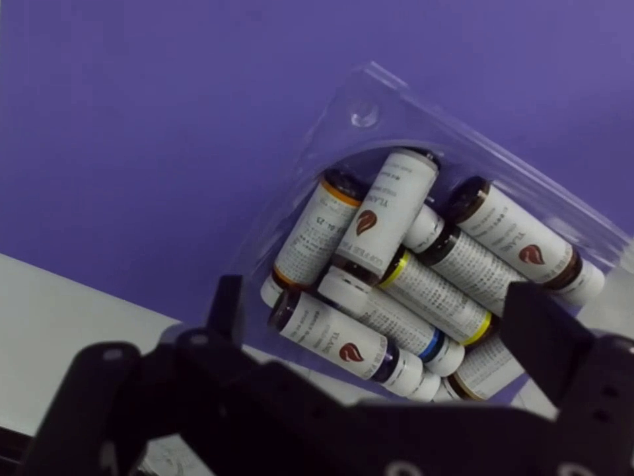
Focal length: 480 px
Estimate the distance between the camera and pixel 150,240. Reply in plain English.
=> Pixel 150,240 is at a depth of 27.1 centimetres.
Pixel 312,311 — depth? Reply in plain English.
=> In camera coordinates, pixel 312,311 has a depth of 23.1 centimetres.
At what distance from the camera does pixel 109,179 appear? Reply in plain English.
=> The camera depth at pixel 109,179 is 25.8 centimetres.
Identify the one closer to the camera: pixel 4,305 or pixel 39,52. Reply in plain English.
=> Between pixel 39,52 and pixel 4,305, the nearer to the camera turns out to be pixel 39,52.
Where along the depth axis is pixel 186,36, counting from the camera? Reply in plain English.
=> Pixel 186,36 appears at a camera distance of 22.5 centimetres.
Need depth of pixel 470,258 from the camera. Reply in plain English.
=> From the viewpoint of this photo, pixel 470,258 is 23.1 centimetres away.
